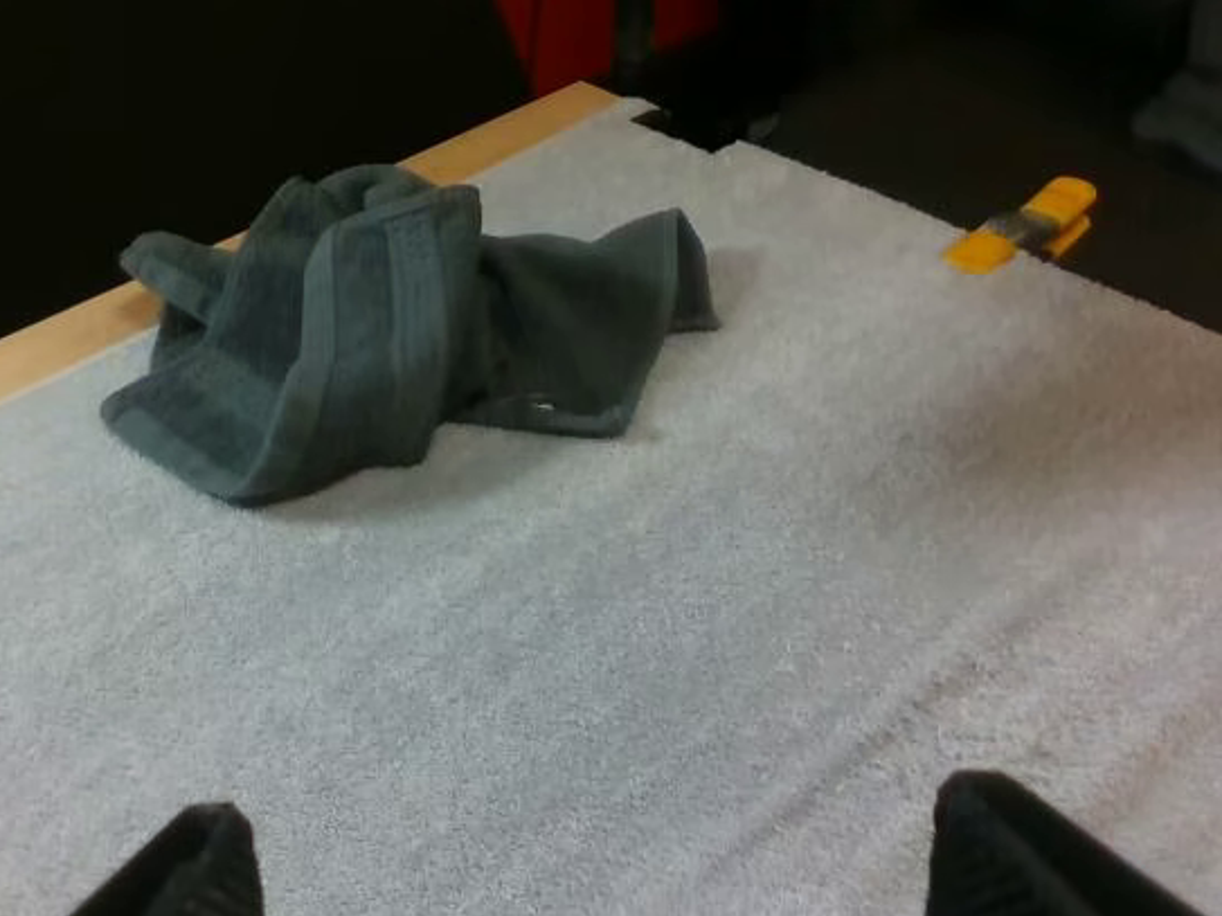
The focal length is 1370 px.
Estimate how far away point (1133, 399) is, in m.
0.651
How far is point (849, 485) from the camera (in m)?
0.616
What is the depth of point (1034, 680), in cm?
52.9
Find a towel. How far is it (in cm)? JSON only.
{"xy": [363, 322], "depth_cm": 62.5}
